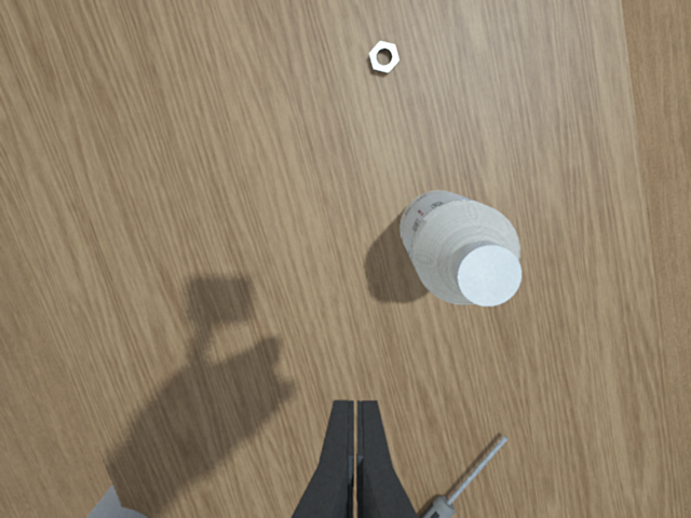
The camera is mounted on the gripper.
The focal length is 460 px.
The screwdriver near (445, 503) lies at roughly 0.414 metres from the camera.
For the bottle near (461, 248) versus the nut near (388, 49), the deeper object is the nut.
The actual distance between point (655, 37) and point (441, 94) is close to 1.015 metres.
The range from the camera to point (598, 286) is 0.381 metres.
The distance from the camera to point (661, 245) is 1.147 metres.
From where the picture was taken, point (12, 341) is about 1.273 metres away.
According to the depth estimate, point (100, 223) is 0.386 metres from the camera.
